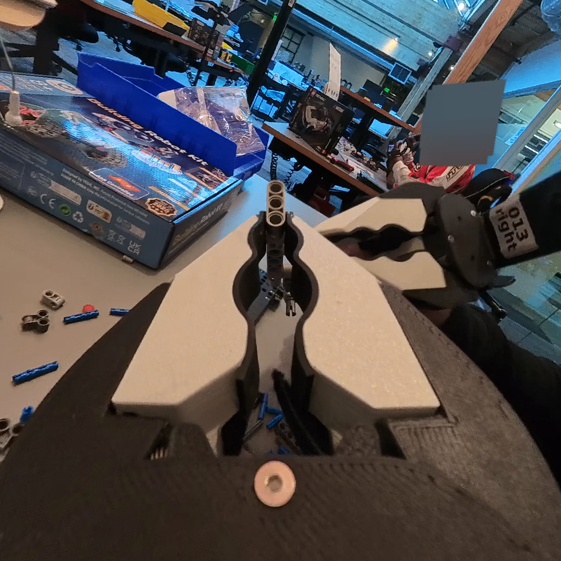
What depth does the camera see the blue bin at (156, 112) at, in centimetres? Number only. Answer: 48.2
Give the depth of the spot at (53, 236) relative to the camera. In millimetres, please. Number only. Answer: 309
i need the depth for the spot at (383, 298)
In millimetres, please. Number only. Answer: 90
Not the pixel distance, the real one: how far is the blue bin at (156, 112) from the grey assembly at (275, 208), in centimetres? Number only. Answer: 46.1
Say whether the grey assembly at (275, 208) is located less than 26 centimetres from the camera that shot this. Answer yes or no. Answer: yes
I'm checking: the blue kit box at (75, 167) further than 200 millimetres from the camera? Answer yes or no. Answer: yes
